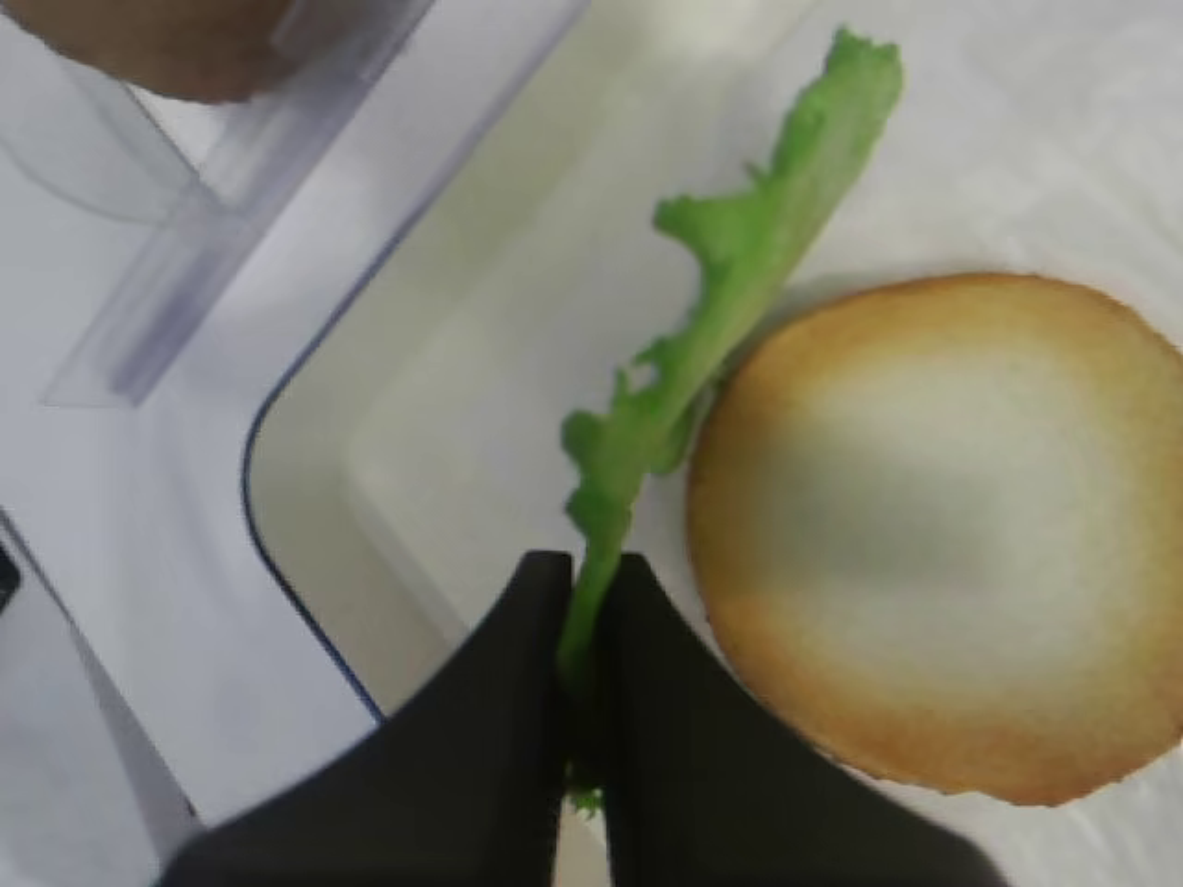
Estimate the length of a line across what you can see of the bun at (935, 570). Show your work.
Physical size: about 9.3 cm
Opposite edges: (935, 278), (935, 789)
Size in the image = 789 - 278 = 511 px
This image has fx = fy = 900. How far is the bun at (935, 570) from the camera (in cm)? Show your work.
Depth = focal length * physical size / size in the image = 900 * 9.3 / 511 = 16.4 cm
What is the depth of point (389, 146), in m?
0.238
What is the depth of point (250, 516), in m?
0.224
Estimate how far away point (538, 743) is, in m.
0.076
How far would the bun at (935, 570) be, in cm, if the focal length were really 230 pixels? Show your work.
Depth = focal length * physical size / size in the image = 230 * 9.3 / 511 = 4.2 cm
